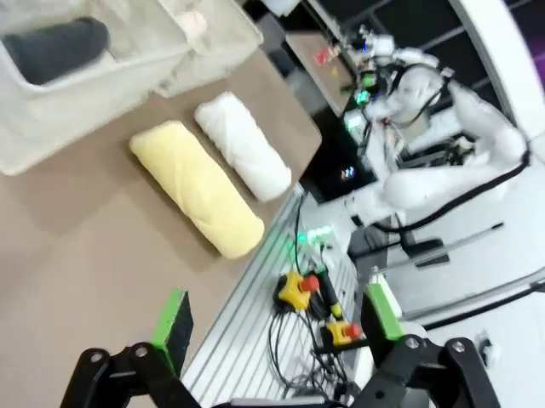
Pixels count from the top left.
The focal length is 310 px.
Give your best guess for how wide the white towel located at x=224, y=116 is. Report lengths in meters. Number only. 0.079
Looking at the picture, what's the actual width of the yellow towel located at x=167, y=149 (meters)? Number only. 0.079
I want to know how far the yellow towel located at x=167, y=149 is from the white towel located at x=224, y=116. Report lengths in meters. Number only. 0.156
